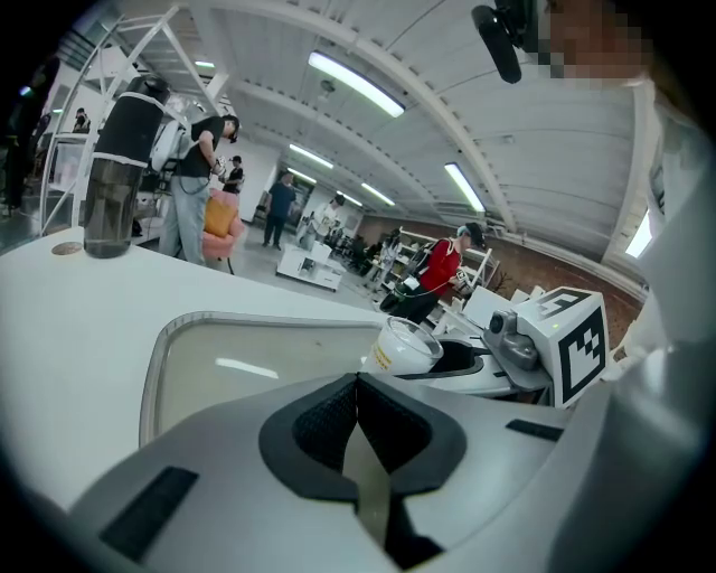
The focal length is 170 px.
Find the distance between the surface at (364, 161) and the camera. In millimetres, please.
3647

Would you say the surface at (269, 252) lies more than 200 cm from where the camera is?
Yep.

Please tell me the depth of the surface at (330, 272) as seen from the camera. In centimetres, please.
263.8

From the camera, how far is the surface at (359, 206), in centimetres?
476.5

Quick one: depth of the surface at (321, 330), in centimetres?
24.7

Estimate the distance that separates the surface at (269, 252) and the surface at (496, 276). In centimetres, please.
477.6

